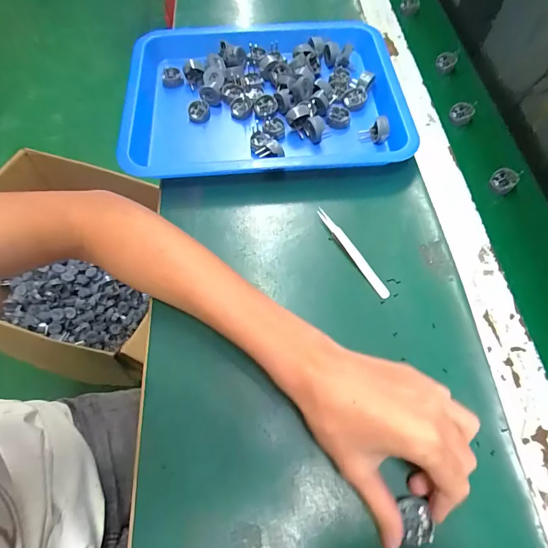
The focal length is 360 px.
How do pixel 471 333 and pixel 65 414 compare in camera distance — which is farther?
pixel 65 414

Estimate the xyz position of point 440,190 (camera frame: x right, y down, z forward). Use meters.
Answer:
(0.188, -0.095, 0.405)

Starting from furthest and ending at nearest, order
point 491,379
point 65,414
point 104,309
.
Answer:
point 104,309 → point 65,414 → point 491,379

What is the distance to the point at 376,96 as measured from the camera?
481 millimetres

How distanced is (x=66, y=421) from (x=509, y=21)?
1.399 metres

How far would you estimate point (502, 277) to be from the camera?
1.149 feet

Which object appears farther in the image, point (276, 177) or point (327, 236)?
point (276, 177)

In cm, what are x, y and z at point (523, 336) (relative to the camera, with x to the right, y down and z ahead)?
(22.5, 5.7, 32.4)

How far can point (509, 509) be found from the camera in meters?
0.263

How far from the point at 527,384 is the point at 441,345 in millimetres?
74

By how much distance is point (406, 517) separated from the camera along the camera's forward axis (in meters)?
0.254

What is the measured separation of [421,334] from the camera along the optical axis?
322 millimetres

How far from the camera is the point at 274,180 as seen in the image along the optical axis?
412 millimetres

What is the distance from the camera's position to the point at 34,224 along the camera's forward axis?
28.5 centimetres

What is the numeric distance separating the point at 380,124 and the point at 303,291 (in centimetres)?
22.4

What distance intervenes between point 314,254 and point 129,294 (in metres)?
0.679

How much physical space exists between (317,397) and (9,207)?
27.5cm

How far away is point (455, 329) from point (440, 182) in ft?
0.589

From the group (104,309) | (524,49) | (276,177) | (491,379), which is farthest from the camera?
(524,49)

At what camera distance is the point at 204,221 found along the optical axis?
0.385 meters

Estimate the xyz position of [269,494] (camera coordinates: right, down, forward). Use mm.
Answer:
(-3, 165, 268)

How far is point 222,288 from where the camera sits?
285 mm

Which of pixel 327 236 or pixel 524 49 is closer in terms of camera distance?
pixel 327 236
